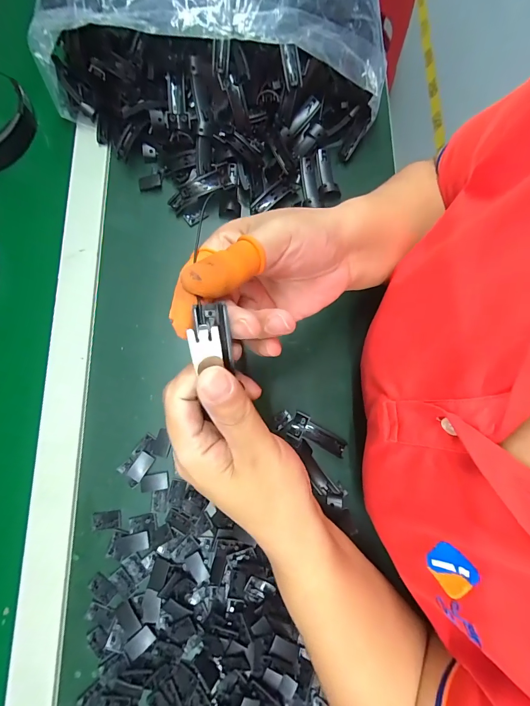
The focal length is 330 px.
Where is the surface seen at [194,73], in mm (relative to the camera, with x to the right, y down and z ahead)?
(-72, -288, 340)

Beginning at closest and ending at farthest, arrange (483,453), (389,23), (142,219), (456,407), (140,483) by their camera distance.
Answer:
(483,453) < (456,407) < (140,483) < (142,219) < (389,23)

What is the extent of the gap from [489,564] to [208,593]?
0.800 ft

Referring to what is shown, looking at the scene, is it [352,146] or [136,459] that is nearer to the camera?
[136,459]

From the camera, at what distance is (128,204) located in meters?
0.385

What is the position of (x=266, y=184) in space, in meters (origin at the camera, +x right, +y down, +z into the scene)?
(0.002, -0.203, 0.397)

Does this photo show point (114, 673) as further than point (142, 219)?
No

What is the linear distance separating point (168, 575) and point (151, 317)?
0.253m

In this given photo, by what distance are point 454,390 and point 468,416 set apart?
0.057 ft

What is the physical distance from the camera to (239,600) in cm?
30.1

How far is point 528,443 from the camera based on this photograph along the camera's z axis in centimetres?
17.8

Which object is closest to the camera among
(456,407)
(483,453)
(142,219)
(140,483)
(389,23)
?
(483,453)

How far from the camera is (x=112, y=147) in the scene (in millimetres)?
391

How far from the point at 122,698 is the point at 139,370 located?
28.7 centimetres

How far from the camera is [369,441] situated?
257mm

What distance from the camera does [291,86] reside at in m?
0.359

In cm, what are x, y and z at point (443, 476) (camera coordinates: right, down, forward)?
(10.7, 7.4, 19.8)

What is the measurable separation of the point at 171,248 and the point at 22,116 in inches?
9.06

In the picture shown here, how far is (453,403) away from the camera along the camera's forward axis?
0.665ft

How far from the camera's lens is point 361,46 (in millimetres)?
359

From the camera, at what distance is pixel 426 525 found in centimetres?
19.9

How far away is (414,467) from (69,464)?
31.3 centimetres

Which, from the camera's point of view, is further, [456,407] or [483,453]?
[456,407]
